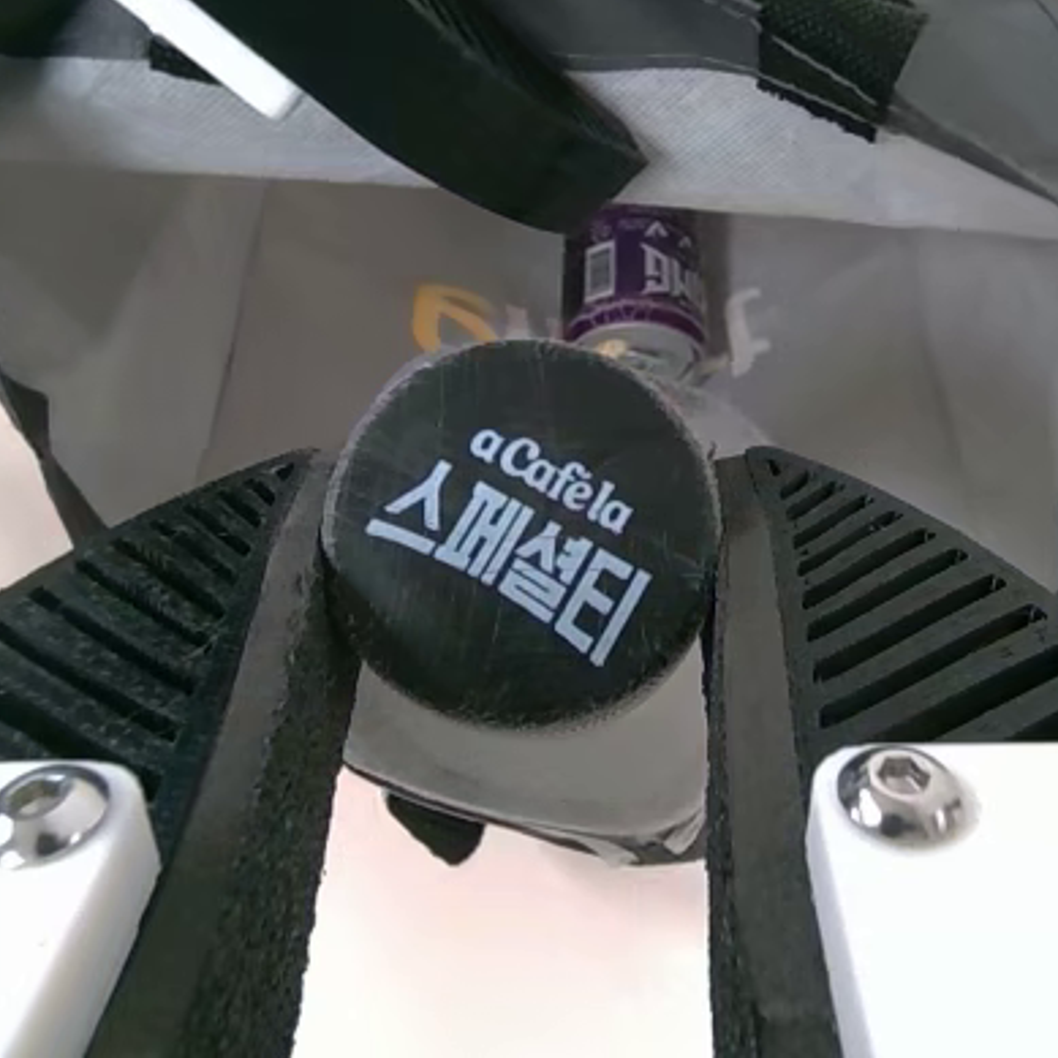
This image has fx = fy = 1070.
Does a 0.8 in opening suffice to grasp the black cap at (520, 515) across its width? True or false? false
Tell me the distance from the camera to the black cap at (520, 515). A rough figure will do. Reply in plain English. From the lens, the black cap at (520, 515) is about 4 in away.
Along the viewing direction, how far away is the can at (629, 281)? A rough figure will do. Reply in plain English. The z-distance from the camera to the can at (629, 281) is 16 in.
